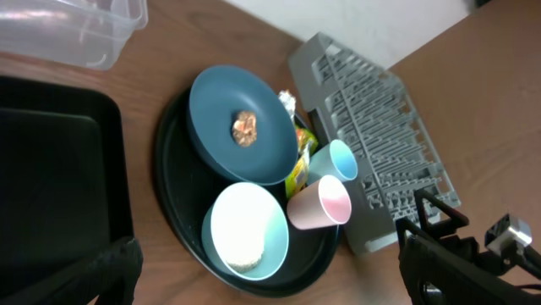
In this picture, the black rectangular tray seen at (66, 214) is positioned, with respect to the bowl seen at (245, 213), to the left.
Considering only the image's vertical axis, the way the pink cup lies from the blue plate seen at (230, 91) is down.
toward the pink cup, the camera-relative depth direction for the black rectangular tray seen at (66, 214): farther
